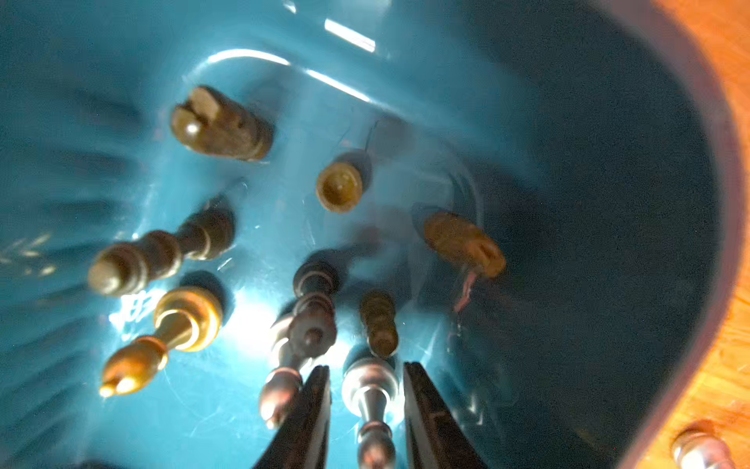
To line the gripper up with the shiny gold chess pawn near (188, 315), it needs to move 0.068 m left.
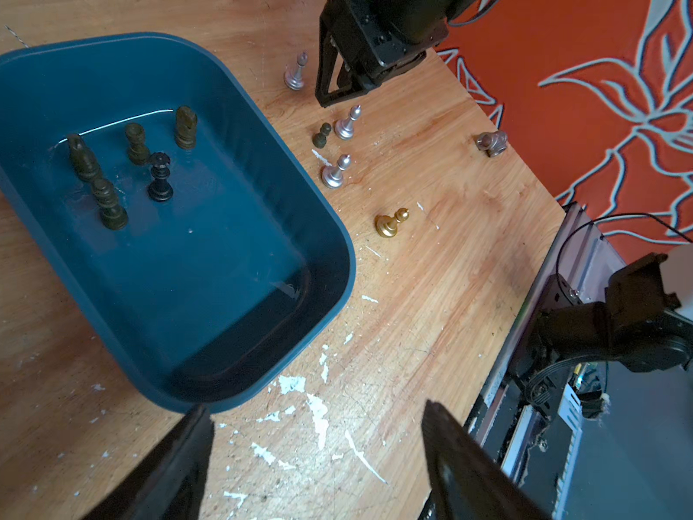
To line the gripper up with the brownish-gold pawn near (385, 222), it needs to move 0.079 m right.
